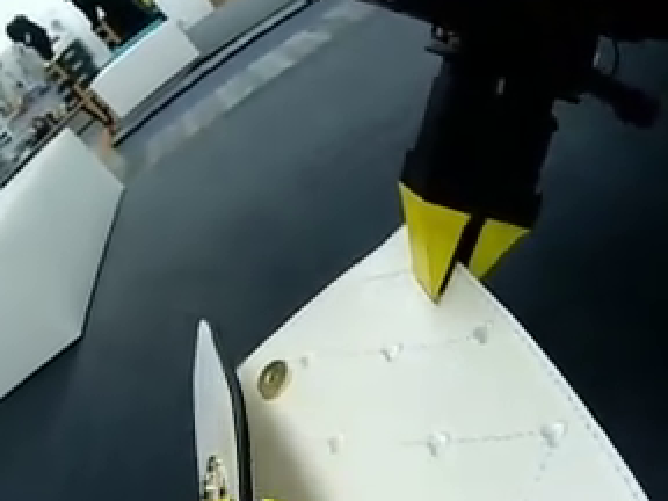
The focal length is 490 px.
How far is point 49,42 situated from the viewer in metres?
4.054

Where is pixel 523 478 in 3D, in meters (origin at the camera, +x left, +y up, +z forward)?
(-0.058, -0.063, 0.125)

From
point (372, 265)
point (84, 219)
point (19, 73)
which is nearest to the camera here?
point (372, 265)

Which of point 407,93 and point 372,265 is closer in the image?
point 372,265

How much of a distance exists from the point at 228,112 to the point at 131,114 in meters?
0.746

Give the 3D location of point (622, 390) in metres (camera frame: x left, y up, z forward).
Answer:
(-0.125, -0.052, 0.176)

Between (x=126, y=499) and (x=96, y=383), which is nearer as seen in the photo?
(x=126, y=499)

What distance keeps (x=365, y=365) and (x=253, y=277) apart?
19.8 cm

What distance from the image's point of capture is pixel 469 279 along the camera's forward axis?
18.3 cm

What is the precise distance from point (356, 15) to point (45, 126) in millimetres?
4671

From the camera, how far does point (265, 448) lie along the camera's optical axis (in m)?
0.186

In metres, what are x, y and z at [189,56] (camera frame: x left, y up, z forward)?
(0.422, 0.620, 1.409)

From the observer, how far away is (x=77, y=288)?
50.2cm

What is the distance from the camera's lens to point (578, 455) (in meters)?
0.119

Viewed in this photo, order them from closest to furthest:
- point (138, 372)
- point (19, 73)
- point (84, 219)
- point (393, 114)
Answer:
point (138, 372), point (393, 114), point (84, 219), point (19, 73)

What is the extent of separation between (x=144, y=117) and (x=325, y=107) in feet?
2.644

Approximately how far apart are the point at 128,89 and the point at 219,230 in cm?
119.0

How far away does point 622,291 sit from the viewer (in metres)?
0.209

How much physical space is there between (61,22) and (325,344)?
5350 mm

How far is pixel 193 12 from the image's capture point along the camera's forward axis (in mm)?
3914

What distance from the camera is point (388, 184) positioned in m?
0.370

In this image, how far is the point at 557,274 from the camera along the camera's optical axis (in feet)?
0.774

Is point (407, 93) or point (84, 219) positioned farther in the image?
point (84, 219)
